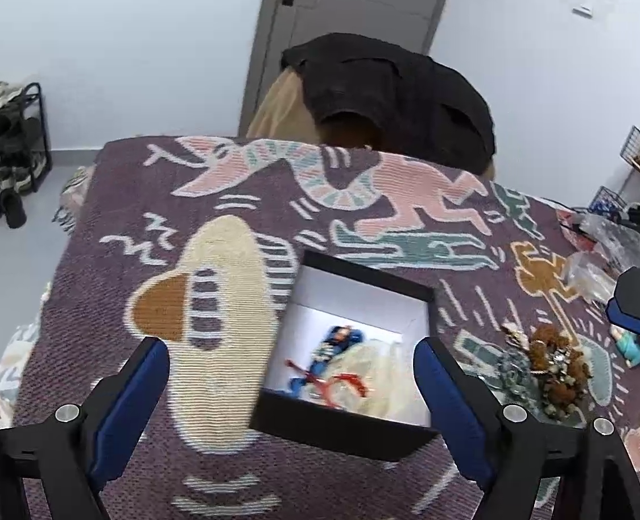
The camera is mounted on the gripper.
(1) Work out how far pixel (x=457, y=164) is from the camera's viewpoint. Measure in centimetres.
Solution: It's 64.4 cm away.
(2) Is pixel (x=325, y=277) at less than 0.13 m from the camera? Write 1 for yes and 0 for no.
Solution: 0
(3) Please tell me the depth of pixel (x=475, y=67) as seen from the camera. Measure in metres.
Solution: 1.246 m, roughly.
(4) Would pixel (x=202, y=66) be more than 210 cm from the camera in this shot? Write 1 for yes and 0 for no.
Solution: 0
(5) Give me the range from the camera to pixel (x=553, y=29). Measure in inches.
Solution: Approximately 32.8 in.
